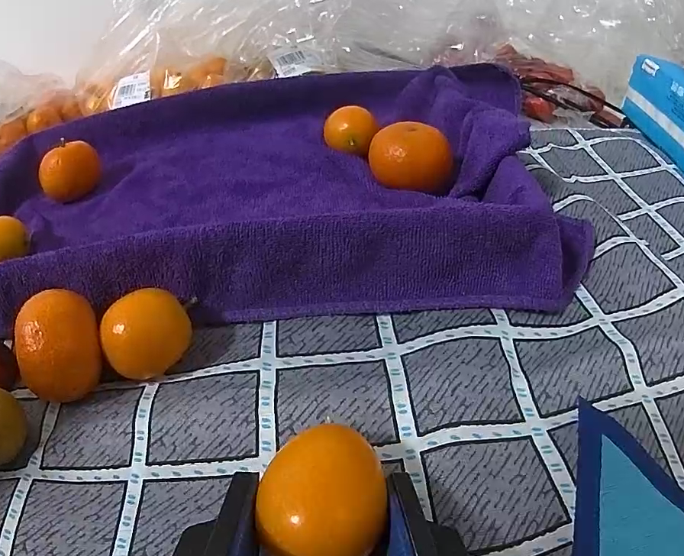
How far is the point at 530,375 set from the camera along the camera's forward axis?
14.5cm

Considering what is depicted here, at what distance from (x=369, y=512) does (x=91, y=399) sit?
4.37 inches

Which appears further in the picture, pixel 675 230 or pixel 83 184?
pixel 83 184

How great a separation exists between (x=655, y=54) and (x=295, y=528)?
1.716 feet

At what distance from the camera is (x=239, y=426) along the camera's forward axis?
13.7 centimetres

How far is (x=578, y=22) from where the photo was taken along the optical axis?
0.366 metres

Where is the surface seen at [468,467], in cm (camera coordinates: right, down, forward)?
(3.6, 5.2, 12.1)

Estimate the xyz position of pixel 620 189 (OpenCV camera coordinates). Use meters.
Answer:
(0.164, -0.060, 0.243)

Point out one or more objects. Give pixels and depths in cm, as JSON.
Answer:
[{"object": "egg-shaped orange fruit", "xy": [322, 501], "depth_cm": 9.1}]

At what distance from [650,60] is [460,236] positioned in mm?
269

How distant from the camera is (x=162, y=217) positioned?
0.235 m

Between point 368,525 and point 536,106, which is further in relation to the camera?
point 536,106

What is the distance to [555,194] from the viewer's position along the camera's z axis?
228 millimetres

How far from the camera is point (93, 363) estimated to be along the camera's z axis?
5.60 inches

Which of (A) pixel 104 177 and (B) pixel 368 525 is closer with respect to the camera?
(B) pixel 368 525

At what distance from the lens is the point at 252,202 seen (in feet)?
0.778

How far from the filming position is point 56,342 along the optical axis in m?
0.134

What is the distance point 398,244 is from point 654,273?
4.43 inches
